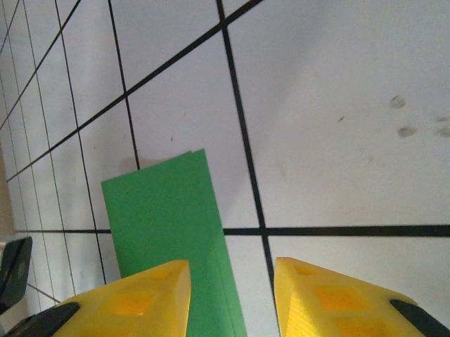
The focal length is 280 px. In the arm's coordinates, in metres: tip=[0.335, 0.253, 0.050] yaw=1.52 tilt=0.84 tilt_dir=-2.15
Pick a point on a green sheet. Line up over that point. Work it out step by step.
Green sheet: at (162, 206)
Going straight down, the gripper lands at: (290, 244)
Offset right in the picture ≈ -0.091 m
Offset up in the picture ≈ 0.005 m
Picture right, in the arm's axes = (cos(yaw), sin(yaw)) = (cos(1.52), sin(1.52)) = (0.051, 0.999)
Picture up, in the arm's axes = (-sin(yaw), cos(yaw)) = (-0.999, 0.051)
Move = offset right * picture right + offset up * picture up = -0.091 * (0.051, 0.999) + 0.005 * (-0.999, 0.051) = (-0.010, -0.091) m
Target = tip + move = (0.335, 0.253) + (-0.010, -0.091) = (0.325, 0.162) m
Length of the move = sqrt((-0.010)^2 + (-0.091)^2) = 0.092 m
Already lined up (within 0.02 m)? 0.092 >= 0.02, so no
